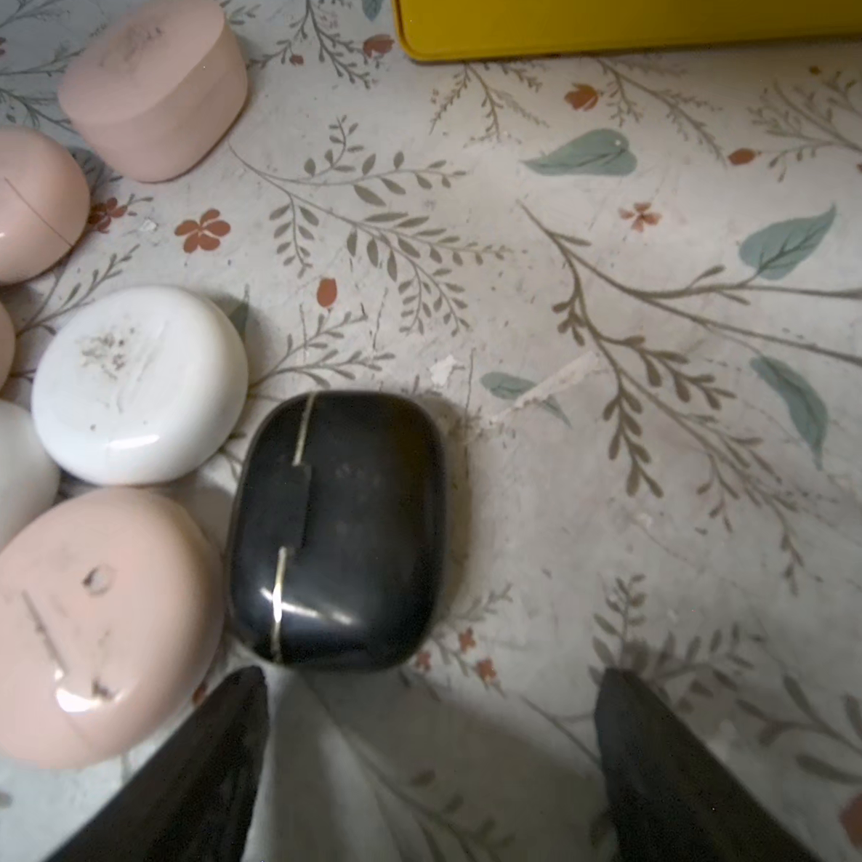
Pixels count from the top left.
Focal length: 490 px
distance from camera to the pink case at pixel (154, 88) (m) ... 0.14
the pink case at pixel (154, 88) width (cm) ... 5
